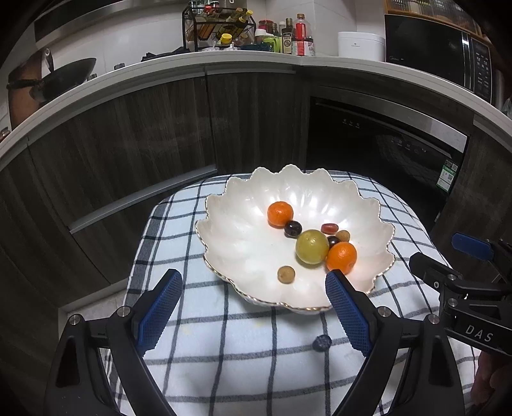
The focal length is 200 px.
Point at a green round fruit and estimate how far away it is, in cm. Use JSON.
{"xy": [312, 246], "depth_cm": 24.5}
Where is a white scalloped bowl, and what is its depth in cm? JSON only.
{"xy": [243, 236], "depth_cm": 31.6}
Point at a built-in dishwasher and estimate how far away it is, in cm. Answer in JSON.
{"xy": [384, 153], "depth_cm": 49.3}
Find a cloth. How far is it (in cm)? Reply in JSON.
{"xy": [243, 352], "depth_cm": 18.6}
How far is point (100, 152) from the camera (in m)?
0.409
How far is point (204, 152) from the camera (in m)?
0.608
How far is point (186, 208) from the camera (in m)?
0.387
